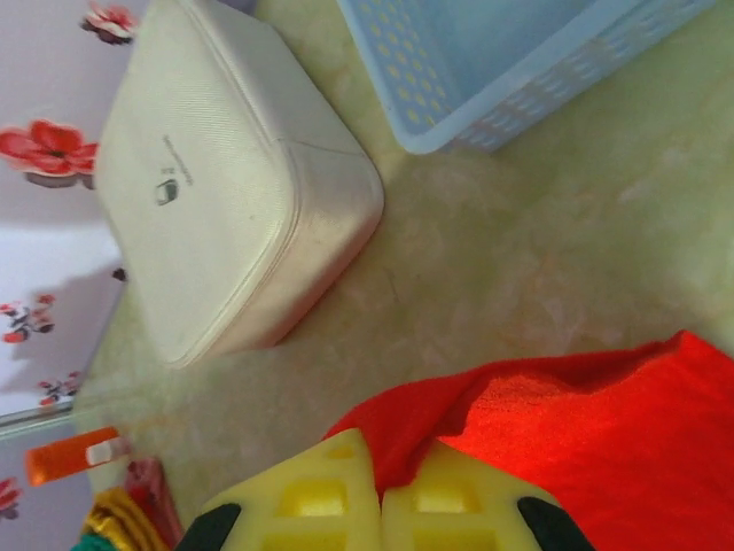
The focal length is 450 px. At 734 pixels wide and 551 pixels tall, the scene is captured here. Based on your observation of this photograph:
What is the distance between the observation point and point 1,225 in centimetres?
50.5

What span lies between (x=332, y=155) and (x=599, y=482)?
251 mm

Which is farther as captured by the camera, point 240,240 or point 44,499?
point 44,499

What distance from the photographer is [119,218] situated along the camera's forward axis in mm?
421

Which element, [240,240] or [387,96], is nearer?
[387,96]

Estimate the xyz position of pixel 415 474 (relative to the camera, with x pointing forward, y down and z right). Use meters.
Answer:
(0.071, 0.032, 0.007)

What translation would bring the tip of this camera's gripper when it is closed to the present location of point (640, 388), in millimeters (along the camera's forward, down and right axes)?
(124, 19, 131)

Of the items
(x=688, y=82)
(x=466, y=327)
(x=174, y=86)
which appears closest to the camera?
(x=688, y=82)

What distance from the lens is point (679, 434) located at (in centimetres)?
21.4

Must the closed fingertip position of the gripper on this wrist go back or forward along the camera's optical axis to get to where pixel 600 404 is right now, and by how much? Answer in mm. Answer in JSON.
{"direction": "forward", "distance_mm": 129}

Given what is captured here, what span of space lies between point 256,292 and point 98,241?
412 millimetres

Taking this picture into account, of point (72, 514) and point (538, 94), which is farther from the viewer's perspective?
point (72, 514)

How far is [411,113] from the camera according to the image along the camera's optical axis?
0.761 feet

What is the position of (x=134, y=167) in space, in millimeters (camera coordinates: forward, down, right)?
(394, -97, -210)

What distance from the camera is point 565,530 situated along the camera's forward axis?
5.6 cm

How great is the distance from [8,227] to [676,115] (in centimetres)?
64.3

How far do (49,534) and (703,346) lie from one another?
3.201 feet

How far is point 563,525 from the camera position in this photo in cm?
5.7

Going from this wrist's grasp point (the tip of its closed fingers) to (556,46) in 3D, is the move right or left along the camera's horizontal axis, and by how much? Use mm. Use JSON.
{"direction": "right", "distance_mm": 72}

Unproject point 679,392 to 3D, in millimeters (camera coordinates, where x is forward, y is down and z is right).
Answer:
(213, 56, 149)

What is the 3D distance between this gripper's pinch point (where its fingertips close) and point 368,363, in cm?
26.1

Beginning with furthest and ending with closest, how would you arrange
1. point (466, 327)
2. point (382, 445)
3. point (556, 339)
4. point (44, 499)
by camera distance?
point (44, 499), point (466, 327), point (556, 339), point (382, 445)

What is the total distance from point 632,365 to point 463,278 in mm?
111

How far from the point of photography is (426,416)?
0.087 meters

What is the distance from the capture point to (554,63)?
0.575 ft

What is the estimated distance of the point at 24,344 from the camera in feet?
2.230

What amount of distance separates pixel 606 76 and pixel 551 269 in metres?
0.107
